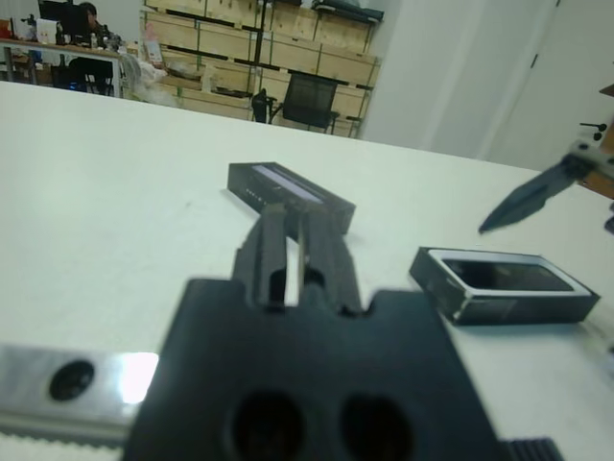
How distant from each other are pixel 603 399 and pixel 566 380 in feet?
0.063

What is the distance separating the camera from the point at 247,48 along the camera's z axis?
242.7 cm

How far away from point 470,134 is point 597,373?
9.277 ft

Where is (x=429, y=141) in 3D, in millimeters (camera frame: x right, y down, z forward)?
(1194, -796, 2474)

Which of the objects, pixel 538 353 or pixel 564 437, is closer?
pixel 564 437

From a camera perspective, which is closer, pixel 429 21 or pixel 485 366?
pixel 485 366

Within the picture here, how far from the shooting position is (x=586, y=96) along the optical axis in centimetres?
178.8

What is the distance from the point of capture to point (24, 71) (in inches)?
98.74

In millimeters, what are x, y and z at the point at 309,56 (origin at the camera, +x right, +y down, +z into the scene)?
(142, -1523, 2439)

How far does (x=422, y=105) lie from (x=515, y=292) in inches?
103.48

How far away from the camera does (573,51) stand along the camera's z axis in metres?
1.857

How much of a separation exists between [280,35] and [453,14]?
52.12 inches

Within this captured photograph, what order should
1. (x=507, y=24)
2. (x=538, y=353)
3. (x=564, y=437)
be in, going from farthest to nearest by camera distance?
(x=507, y=24), (x=538, y=353), (x=564, y=437)

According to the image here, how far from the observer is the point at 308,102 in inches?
92.54

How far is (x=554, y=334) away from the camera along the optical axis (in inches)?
6.53

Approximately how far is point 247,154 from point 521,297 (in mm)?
336

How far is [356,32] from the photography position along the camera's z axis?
2.430 m

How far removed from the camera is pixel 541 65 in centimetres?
208.2

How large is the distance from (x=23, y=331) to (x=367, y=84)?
2.885m

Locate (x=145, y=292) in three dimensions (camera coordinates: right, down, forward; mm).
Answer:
(-77, 31, 148)

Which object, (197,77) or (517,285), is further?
(197,77)

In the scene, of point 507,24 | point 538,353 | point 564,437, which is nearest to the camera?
point 564,437

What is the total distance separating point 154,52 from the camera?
7.571 ft
